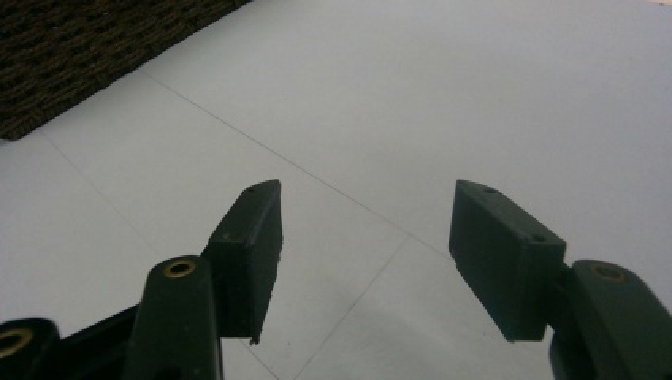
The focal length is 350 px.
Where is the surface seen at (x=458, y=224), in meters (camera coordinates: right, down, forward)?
(0.035, 0.010, 0.097)

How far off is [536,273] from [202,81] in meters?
0.284

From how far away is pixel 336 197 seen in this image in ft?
0.657

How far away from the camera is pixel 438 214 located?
0.186m

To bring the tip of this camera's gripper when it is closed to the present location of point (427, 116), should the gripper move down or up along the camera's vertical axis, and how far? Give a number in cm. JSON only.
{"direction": "up", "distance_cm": 5.6}

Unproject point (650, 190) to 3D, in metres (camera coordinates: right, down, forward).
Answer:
(0.166, 0.001, 0.180)

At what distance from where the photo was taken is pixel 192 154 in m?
0.236

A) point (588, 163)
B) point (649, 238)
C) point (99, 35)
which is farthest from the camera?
point (99, 35)

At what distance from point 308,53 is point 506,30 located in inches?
6.48

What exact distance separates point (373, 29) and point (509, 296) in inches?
11.17

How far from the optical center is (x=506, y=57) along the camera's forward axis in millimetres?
260

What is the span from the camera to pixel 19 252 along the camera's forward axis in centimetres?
20.2

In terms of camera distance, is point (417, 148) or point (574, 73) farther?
point (574, 73)

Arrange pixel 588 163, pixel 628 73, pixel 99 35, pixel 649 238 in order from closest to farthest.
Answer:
pixel 649 238 → pixel 588 163 → pixel 628 73 → pixel 99 35

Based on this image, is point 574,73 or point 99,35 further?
point 99,35

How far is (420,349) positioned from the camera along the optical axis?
5.80 inches

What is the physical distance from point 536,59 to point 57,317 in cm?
34.4

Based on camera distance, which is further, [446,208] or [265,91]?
[265,91]

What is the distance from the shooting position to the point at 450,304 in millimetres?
157

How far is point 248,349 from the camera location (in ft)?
0.510

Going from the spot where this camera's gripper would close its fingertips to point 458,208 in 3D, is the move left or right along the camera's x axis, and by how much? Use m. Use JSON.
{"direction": "right", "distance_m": 0.026}

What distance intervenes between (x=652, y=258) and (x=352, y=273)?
0.140 metres

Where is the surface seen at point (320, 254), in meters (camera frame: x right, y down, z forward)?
(-0.008, 0.034, 0.180)

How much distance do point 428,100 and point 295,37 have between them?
0.145 m

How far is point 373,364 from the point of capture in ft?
0.478

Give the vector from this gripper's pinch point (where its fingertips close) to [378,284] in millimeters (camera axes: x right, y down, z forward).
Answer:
(12, 39, 55)

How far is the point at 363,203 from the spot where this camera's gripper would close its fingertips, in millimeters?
84
